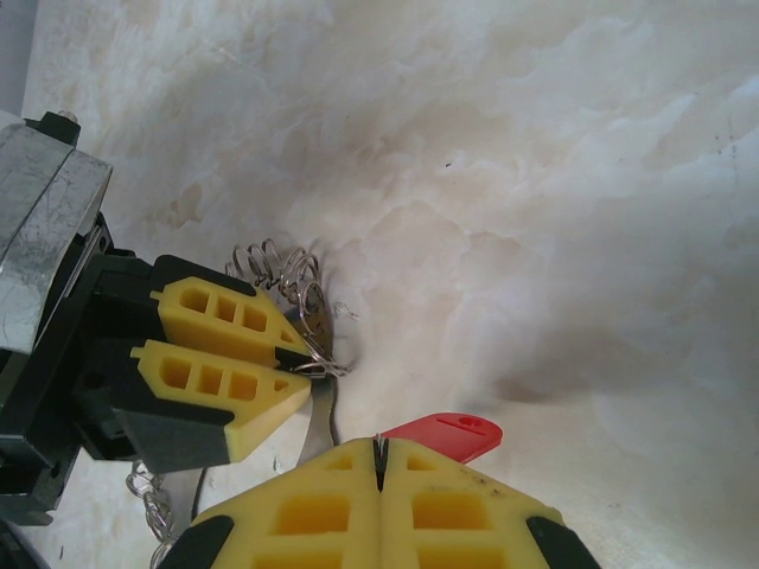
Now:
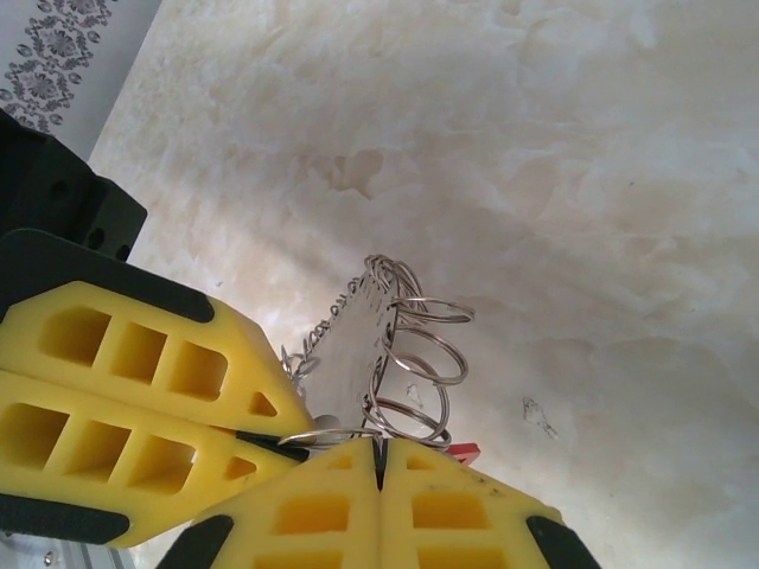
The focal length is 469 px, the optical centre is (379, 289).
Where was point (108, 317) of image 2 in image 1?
moved
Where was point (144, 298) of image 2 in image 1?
moved
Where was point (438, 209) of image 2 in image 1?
[245, 201]
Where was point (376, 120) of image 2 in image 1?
[189, 160]
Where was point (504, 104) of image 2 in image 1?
[264, 105]
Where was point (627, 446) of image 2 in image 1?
[400, 295]
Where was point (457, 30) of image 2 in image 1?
[222, 69]
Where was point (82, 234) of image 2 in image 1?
moved
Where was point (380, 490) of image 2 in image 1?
on the gripper
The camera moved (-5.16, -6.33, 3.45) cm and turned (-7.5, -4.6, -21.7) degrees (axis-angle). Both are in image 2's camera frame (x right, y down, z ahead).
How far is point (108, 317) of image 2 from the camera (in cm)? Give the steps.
Same point in image 1: it moved, so can't triangulate
Depth ≈ 9.1 cm
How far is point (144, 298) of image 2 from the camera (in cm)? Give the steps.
Same point in image 1: it moved, so can't triangulate
Depth ≈ 9.2 cm
